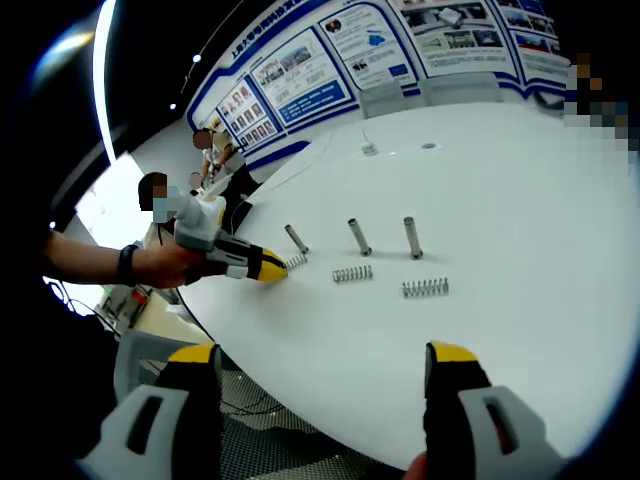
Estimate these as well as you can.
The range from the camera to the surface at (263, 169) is 11.6 feet.
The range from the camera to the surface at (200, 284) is 1.6 feet.
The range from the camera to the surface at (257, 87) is 7.1 feet.
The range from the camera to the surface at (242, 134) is 9.9 feet.
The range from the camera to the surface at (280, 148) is 9.8 feet.
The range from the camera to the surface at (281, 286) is 1.1 feet.
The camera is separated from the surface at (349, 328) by 0.7 feet.
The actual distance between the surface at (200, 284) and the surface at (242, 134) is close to 11.2 feet.
